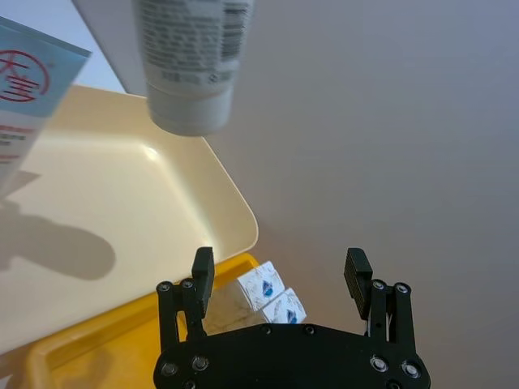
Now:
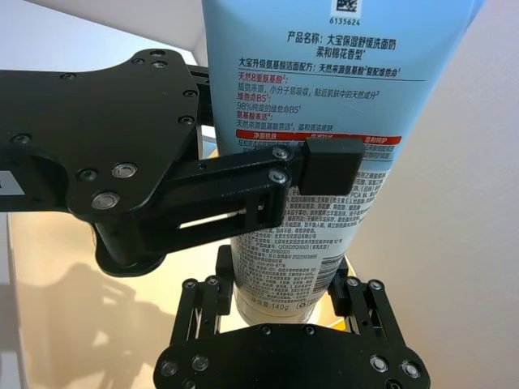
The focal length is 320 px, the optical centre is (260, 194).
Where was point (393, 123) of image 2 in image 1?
moved
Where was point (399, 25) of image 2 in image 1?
out of view
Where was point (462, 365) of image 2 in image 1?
hidden
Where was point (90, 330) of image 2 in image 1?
out of view
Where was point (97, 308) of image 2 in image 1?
out of view
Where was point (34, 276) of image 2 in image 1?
out of view
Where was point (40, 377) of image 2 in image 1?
out of view
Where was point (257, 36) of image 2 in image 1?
out of view
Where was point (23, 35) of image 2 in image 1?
out of view
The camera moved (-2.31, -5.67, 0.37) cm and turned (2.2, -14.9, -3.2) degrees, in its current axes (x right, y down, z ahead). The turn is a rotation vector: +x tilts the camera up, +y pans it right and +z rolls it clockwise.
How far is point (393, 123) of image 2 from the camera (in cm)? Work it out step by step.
In image 1: it moved, so can't triangulate
Depth ≈ 8.6 cm
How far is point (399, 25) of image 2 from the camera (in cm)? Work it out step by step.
In image 1: out of view, so can't triangulate
Depth ≈ 6.9 cm
